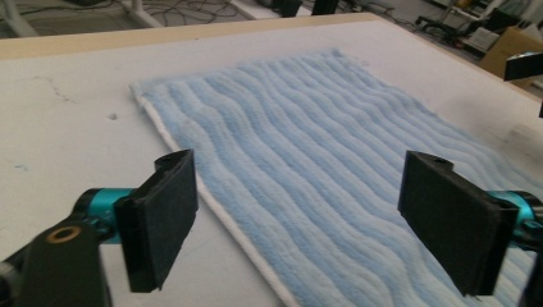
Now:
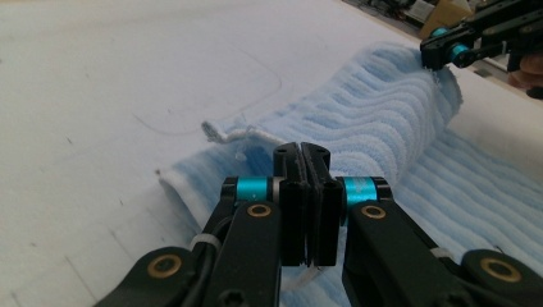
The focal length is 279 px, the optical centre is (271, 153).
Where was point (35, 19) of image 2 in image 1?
[143, 67]
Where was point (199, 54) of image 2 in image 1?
[301, 109]
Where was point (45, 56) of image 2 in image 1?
[155, 112]
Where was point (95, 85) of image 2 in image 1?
[205, 149]
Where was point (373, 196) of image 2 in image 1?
on the gripper
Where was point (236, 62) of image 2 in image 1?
[340, 119]
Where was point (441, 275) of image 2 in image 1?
on the gripper
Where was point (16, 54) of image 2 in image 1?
[129, 109]
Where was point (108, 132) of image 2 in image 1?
[226, 215]
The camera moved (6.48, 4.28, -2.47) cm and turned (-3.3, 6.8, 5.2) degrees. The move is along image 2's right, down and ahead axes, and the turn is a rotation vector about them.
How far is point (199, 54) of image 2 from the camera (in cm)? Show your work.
Same point in image 1: (301, 109)
Lens distortion: small
Without the rotation = (301, 109) rotated by (3.3, -6.8, -5.2) degrees = (263, 92)
Shift in x = 263 - 199 = 64 px
Pixels from centre = 263 - 271 = -8 px
Depth = (focal length · move right - pixels from centre · move ahead) / shift = (279 · 6.48 - (-8) · (-2.47)) / 64 = (1807.92 - 19.76) / 64 = 1788.16 / 64 = 27.9 cm
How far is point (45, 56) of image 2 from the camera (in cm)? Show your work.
Same point in image 1: (155, 112)
Lens distortion: small
Without the rotation = (155, 112) rotated by (3.3, -6.8, -5.2) degrees = (108, 105)
Shift in x = 108 - 45 = 63 px
Pixels from centre = 108 - 271 = -163 px
Depth = (focal length · move right - pixels from centre · move ahead) / shift = (279 · 6.48 - (-163) · (-2.47)) / 63 = (1807.92 - 402.61) / 63 = 1405.31 / 63 = 22.3 cm
